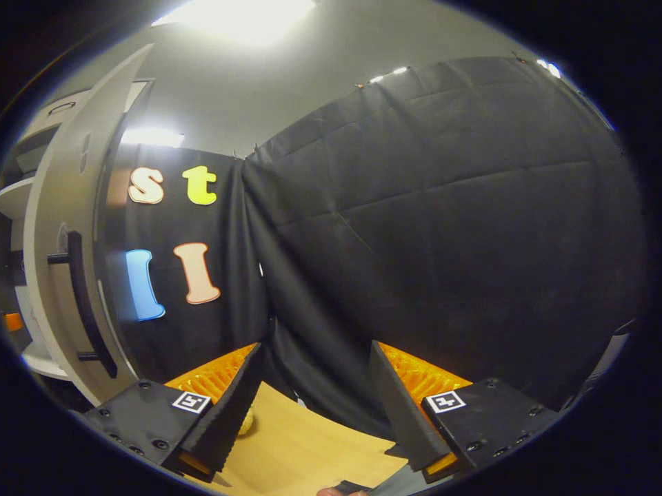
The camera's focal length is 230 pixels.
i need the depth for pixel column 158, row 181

76.8 cm

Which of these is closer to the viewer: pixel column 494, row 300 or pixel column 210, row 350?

pixel column 494, row 300

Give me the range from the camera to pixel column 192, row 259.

85.7 cm

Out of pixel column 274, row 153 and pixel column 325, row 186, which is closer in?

pixel column 325, row 186

